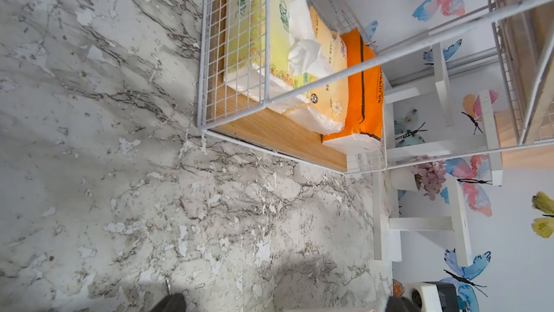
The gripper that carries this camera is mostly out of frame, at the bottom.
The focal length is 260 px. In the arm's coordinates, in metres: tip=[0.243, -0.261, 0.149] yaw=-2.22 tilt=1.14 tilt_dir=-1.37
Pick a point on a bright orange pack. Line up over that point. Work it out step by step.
Bright orange pack: pixel (360, 135)
Where the gripper would land: (114, 279)
Gap right in the picture ≈ 0.257 m
Gap up in the picture ≈ 0.154 m
Picture right, in the arm's axes = (cos(yaw), sin(yaw)) = (cos(-2.22), sin(-2.22)) = (-0.605, -0.797)
Picture up, in the arm's axes = (-sin(yaw), cos(yaw)) = (0.797, -0.605)
Move = gap right × picture right + gap up × picture up = 0.257 × (-0.605, -0.797) + 0.154 × (0.797, -0.605) = (-0.033, -0.298) m
New position = tip + move = (0.243, -0.261) + (-0.033, -0.298) = (0.210, -0.559) m
Length of the move = √((-0.033)² + (-0.298)²) = 0.300 m
Lined up to begin with (within 0.02 m)? 0.300 ≥ 0.02, so no
